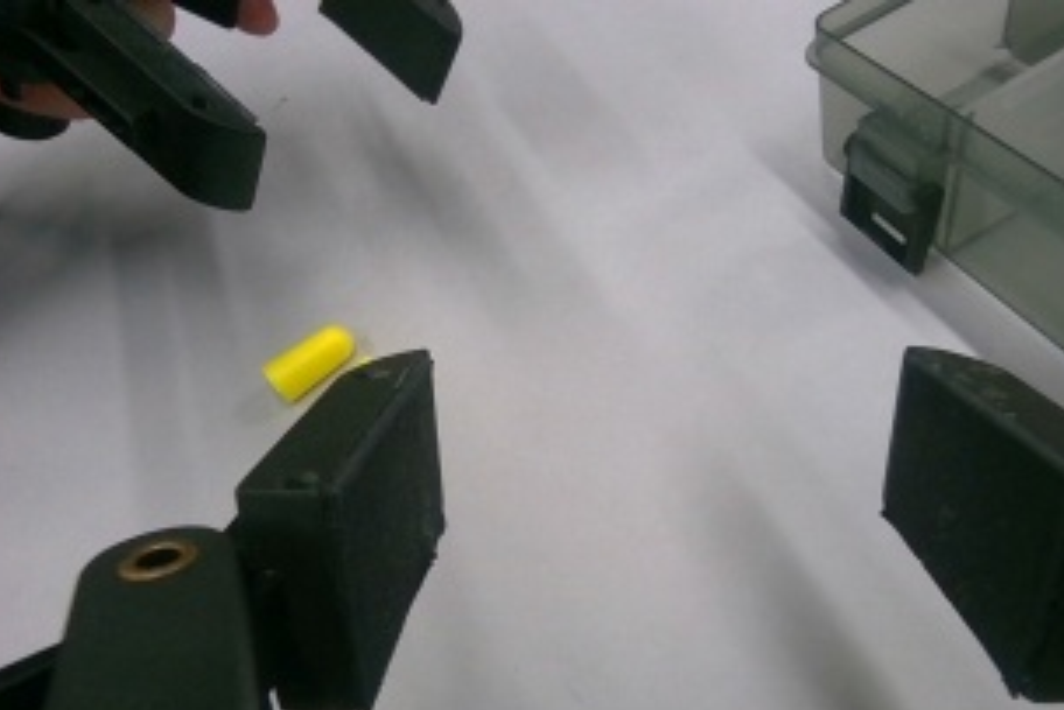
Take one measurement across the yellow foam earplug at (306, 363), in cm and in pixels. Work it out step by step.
Real size ≈ 2.4 cm
Endpoints: (273, 388), (346, 333)
Apparent size = √((346 - 273)² + (388 - 333)²) = 91 px
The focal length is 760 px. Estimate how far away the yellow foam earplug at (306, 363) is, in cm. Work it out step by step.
Distance = focal length · real size / apparent size = 760 · 2.4 / 91 = 20.0 cm
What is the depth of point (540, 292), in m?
0.21
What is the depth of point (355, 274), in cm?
23.6
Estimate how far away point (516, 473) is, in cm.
18.2
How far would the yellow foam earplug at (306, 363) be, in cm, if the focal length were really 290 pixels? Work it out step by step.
Distance = focal length · real size / apparent size = 290 · 2.4 / 91 = 7.6 cm
